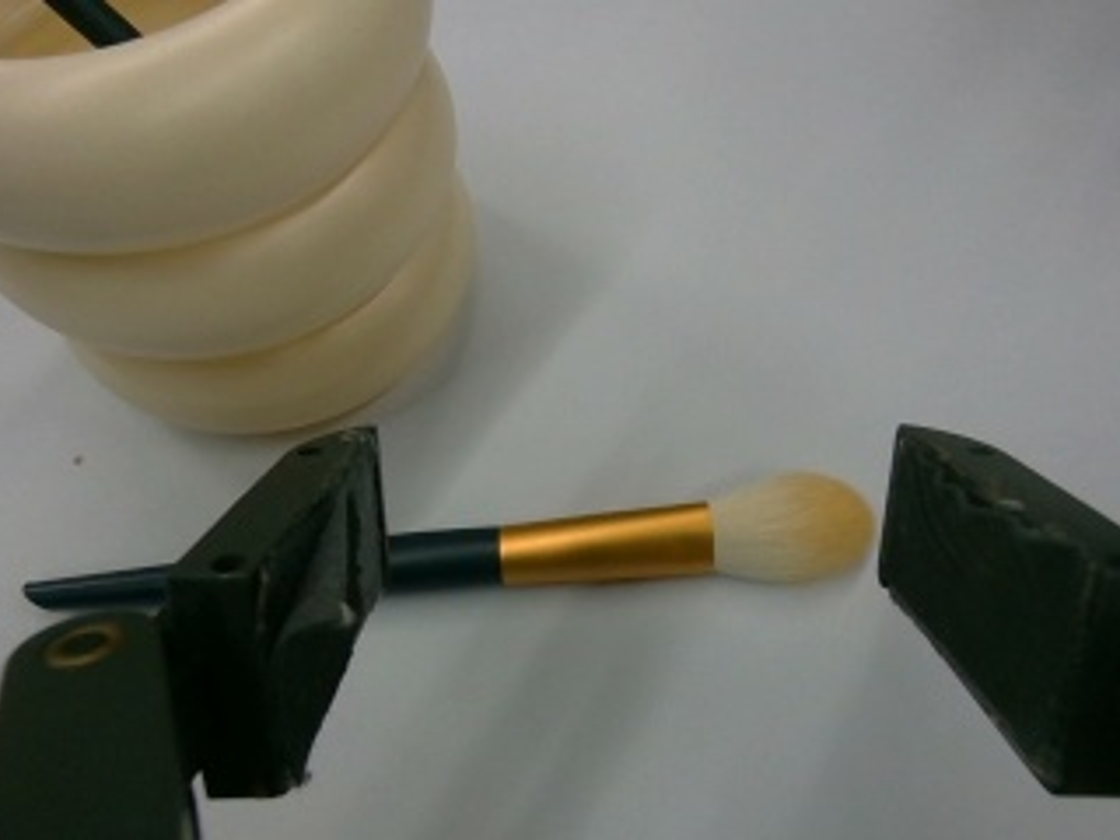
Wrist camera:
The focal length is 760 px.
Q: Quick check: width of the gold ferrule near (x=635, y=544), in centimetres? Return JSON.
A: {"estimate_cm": 1.3}
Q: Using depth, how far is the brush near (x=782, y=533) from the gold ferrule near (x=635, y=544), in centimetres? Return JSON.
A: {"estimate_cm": 3.0}
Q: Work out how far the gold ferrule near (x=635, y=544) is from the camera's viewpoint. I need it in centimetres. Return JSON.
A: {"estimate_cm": 16.0}
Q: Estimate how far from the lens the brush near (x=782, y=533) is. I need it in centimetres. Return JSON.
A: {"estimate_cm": 15.4}
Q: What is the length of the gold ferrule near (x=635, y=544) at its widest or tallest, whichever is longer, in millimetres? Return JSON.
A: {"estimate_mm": 45}
